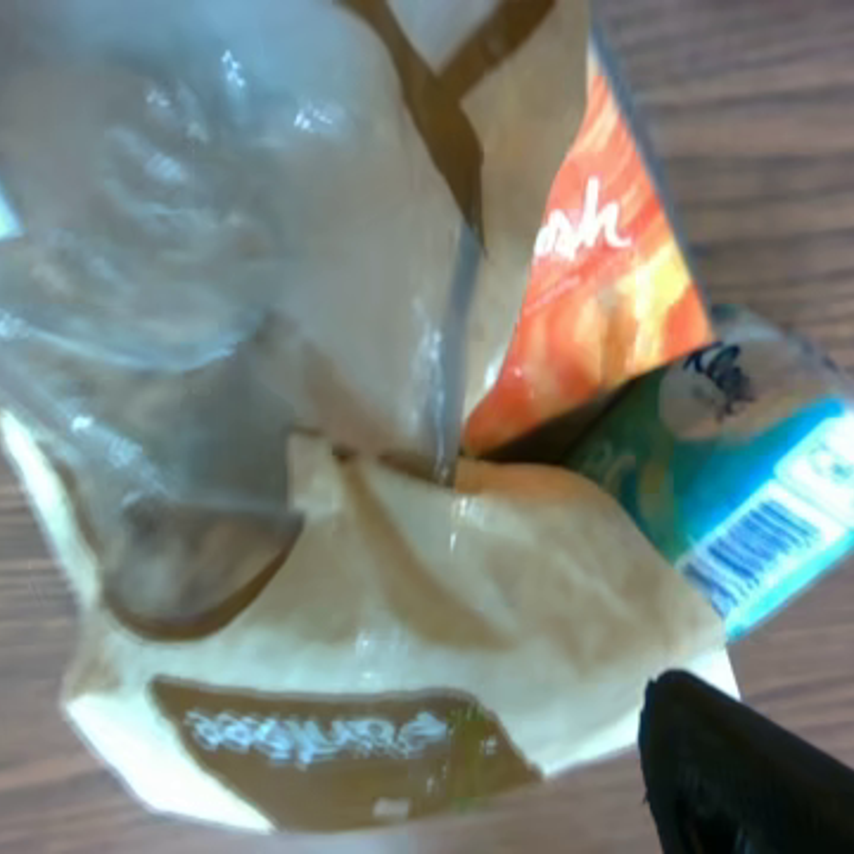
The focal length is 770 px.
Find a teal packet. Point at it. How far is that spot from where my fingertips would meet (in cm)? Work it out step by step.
Where the fingertips would meet: at (324, 706), depth ≈ 9.5 cm
Teal packet: at (750, 459), depth ≈ 13.1 cm
Ahead = object depth − fingertip depth = 13.1 − 9.5 = 3.6 cm
Right of the fingertips ≈ 7.3 cm
Down from the fingertips ≈ -2.9 cm
Distance = √(ahead² + right² + down²) = √(3.6² + 7.3² + (-2.9)²) = 8.6 cm
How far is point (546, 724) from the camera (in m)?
0.128
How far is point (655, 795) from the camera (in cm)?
9.3
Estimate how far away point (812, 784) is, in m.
0.065
